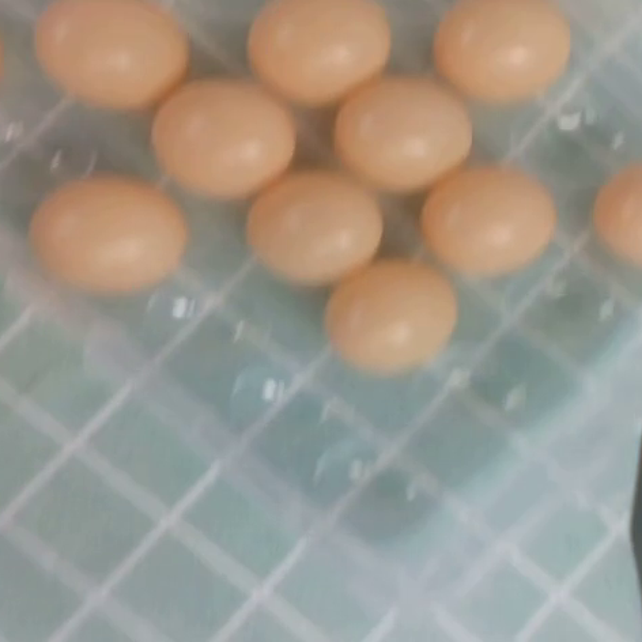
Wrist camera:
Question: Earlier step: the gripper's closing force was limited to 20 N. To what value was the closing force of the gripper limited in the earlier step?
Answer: The closing force of the gripper was limited to 20 N.

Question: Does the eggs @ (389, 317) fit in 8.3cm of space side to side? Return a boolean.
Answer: True

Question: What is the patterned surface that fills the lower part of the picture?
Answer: A pale green surface with a white grid

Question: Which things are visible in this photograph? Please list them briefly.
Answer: Brown eggs, clear plastic holder, checked surface, dark object at right edge

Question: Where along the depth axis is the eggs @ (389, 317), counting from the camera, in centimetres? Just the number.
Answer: 29.5

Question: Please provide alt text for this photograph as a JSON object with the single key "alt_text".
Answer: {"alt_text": "Brown eggs arranged in a clear plastic holder on a pale green surface with white grid lines."}

